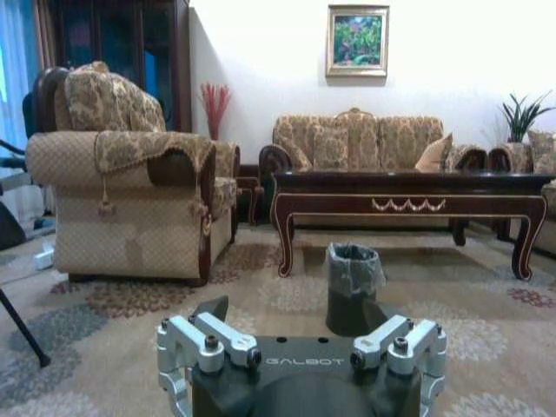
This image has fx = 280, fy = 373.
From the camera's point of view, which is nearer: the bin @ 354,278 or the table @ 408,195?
Should be the bin.
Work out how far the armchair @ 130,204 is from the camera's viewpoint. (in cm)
Roughly 161.1 cm.
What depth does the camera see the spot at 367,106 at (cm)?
364.6 cm from the camera.
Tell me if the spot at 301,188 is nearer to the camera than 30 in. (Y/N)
N
